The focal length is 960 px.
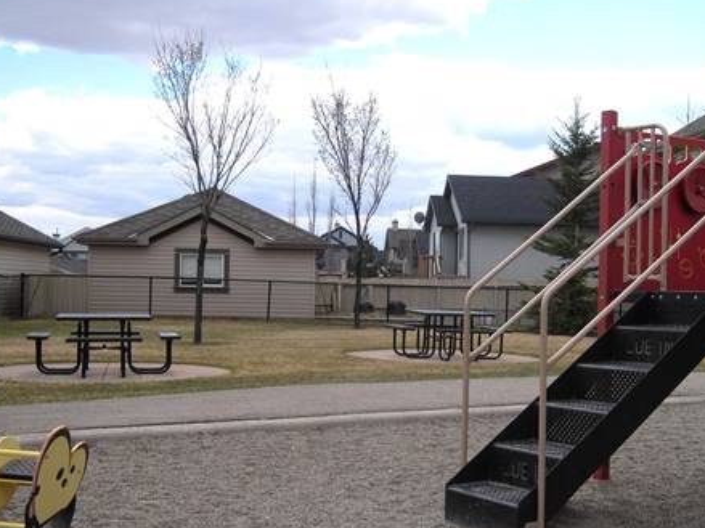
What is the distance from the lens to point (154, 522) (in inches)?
221

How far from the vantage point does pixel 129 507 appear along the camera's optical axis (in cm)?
595

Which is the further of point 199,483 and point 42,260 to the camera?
point 42,260

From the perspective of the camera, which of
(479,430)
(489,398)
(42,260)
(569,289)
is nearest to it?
(479,430)

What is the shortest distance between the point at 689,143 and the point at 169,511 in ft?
15.0

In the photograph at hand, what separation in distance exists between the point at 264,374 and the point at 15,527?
8.59 metres

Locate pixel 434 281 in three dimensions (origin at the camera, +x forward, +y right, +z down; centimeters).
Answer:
(3369, 289, 62)

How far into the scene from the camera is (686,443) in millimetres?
8466

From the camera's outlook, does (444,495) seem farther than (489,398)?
No

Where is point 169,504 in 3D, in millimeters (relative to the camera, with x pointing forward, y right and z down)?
(6051, -1150, 1516)

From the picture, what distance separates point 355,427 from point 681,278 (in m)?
3.54

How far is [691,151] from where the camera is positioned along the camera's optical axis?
27.4 ft

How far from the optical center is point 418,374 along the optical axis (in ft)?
44.2

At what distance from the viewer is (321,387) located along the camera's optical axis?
38.1 feet

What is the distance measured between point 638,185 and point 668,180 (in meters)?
0.24

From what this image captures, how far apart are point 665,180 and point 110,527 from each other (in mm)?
4241

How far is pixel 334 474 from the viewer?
7040 millimetres

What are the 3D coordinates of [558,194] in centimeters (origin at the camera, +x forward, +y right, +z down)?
(2996, 646, -217)

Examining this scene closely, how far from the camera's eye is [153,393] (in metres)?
11.0

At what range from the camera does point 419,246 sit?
222ft

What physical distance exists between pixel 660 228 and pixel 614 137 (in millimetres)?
774

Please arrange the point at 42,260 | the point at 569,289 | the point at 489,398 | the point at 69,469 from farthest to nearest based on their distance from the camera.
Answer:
the point at 42,260 > the point at 569,289 > the point at 489,398 > the point at 69,469

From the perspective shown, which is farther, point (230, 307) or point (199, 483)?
point (230, 307)
